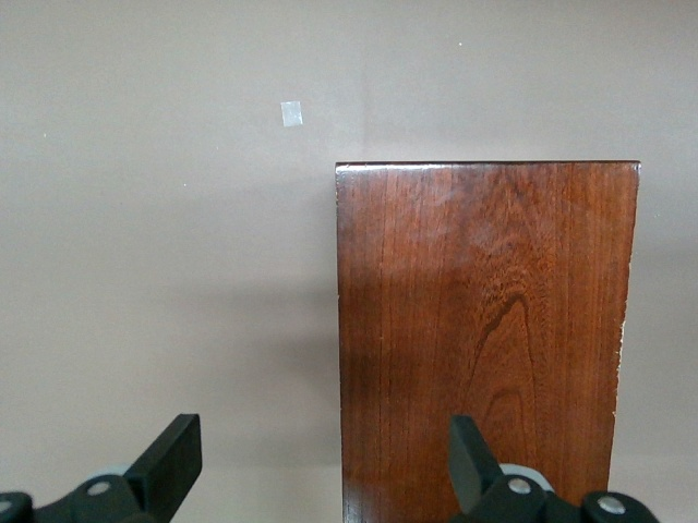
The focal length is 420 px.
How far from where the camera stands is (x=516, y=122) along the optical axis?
54.6cm

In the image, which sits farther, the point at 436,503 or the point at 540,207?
the point at 436,503

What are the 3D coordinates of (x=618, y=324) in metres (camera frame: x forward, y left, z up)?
(0.375, -0.239, -0.052)

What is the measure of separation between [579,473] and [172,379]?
0.511 m

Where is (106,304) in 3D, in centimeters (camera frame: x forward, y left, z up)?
(57.4, 33.7, -5.2)

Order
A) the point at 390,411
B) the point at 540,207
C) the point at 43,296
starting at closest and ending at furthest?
1. the point at 540,207
2. the point at 390,411
3. the point at 43,296

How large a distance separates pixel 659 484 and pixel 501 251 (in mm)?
563

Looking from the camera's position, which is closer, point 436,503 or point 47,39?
point 436,503

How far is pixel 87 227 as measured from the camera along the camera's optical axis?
1.825 ft

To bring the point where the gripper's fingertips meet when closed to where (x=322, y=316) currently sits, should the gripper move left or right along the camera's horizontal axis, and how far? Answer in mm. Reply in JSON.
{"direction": "left", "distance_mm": 31}

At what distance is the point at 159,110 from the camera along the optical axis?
0.533m

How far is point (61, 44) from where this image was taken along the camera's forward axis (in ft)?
1.698

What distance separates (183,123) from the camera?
1.760 feet

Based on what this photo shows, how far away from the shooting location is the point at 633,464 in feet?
2.086

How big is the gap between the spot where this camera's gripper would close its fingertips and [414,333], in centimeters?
21.6

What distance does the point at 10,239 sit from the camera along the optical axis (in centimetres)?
55.6

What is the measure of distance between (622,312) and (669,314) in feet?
1.009

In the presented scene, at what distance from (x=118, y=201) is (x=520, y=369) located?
1.713 ft

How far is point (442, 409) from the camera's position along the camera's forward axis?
1.259 ft

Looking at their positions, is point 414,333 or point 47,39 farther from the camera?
point 47,39

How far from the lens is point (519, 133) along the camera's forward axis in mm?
548

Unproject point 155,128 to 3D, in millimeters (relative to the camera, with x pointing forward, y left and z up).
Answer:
(537, 252, 177)

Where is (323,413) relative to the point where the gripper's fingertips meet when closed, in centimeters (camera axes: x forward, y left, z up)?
(44.4, 3.2, -15.0)

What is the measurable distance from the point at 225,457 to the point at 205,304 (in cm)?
23.2

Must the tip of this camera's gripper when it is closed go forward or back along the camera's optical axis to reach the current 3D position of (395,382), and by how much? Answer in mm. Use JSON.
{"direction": "forward", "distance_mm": 214}

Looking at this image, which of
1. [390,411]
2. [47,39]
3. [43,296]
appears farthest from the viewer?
[43,296]

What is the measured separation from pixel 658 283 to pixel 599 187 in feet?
1.098
